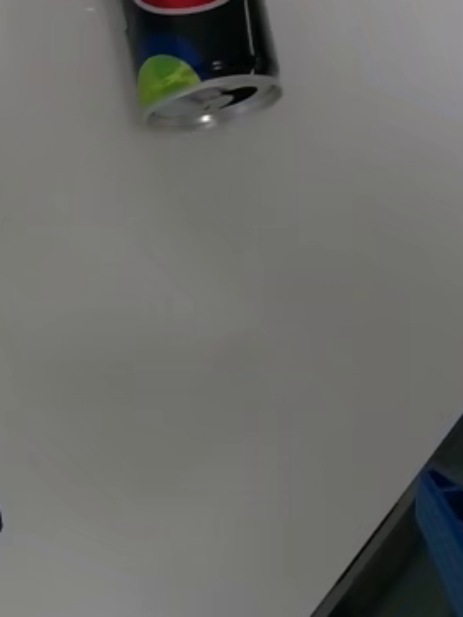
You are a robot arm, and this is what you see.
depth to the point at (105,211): 10.0 inches
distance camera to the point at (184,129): 10.2 inches
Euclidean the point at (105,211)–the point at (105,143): 1.0 inches
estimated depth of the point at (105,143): 10.0 inches
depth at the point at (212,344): 10.3 inches
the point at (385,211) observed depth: 11.0 inches
